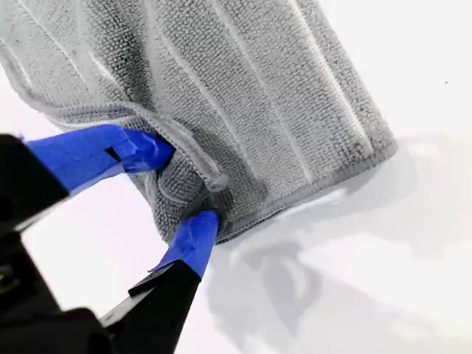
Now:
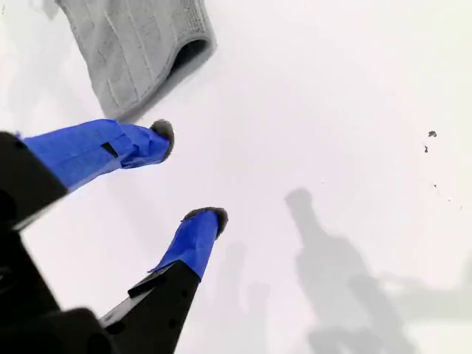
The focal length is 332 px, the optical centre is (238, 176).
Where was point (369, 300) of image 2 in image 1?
out of view
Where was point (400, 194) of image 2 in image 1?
out of view
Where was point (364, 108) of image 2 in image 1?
out of view
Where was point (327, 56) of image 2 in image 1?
out of view
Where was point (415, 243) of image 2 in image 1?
out of view
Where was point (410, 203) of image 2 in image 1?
out of view
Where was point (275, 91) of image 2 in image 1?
out of view
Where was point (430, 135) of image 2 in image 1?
out of view
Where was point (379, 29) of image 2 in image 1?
out of view
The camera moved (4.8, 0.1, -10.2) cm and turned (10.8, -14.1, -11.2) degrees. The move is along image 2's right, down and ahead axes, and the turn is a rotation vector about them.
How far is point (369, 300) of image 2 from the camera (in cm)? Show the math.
In image 1: out of view, so can't triangulate
Estimated depth: about 21.2 cm
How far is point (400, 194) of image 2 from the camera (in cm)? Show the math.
In image 1: out of view, so can't triangulate
Estimated depth: about 20.1 cm
